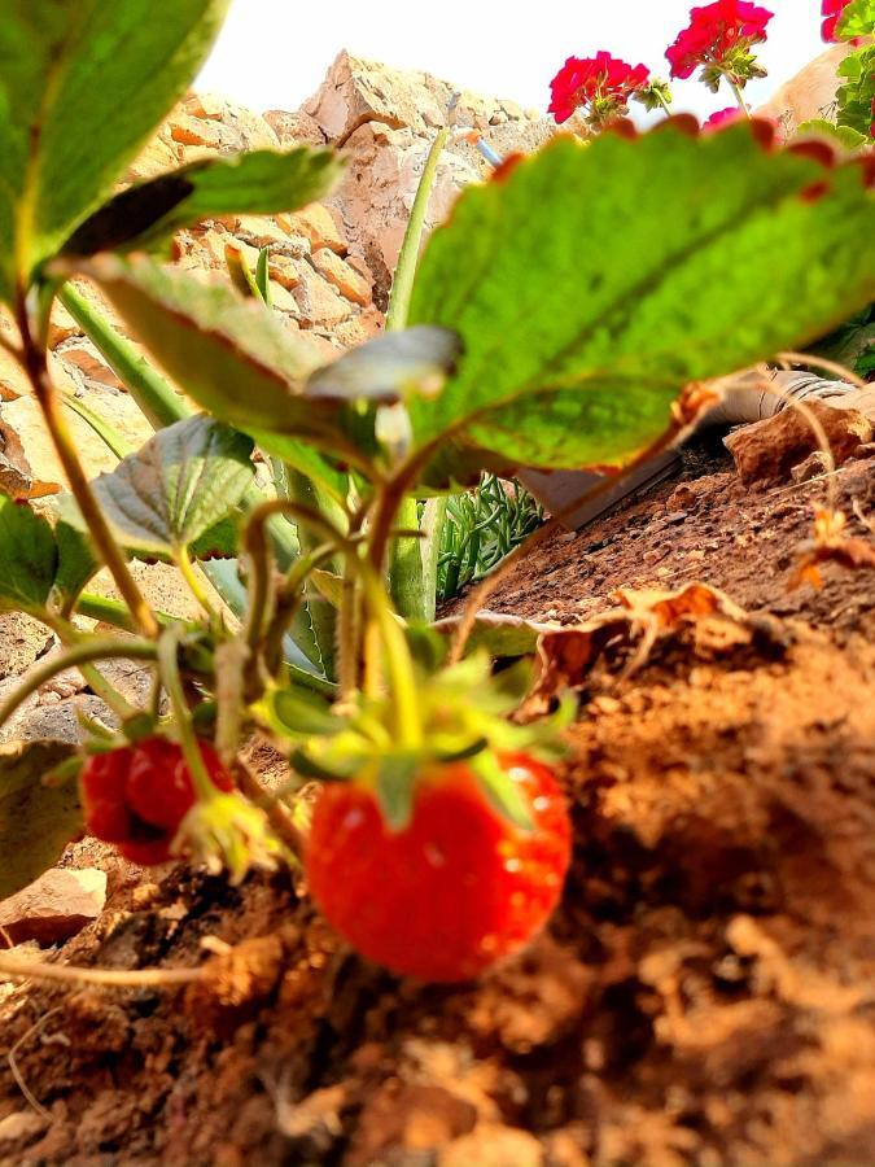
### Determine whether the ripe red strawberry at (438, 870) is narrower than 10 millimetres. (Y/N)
N

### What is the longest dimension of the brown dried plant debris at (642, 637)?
About 38 millimetres, I think.

